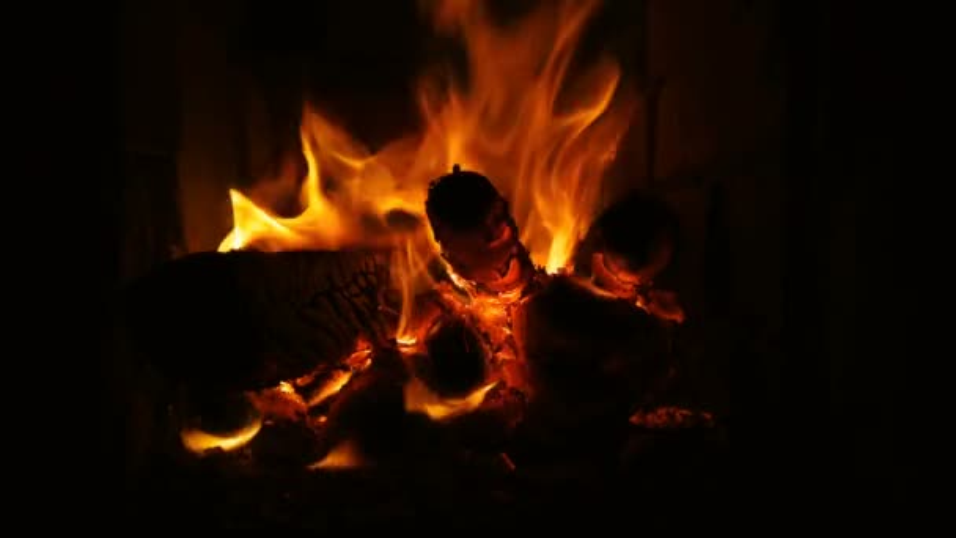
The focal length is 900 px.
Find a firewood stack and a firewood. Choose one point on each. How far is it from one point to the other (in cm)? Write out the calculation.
Firewood stack: pixel (458, 354), depth: about 82.3 cm
Firewood: pixel (258, 313), depth: about 73.7 cm
Offset across the image: about 16.7 cm
Depth offset = 82.3 - 73.7 = 8.6 cm
Distance = sqrt(offset across the image^2 + depth offset^2) = sqrt(16.7^2 + 8.6^2) = 18.8 cm
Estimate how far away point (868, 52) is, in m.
0.67
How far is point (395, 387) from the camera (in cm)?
86.1
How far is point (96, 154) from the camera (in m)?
0.81
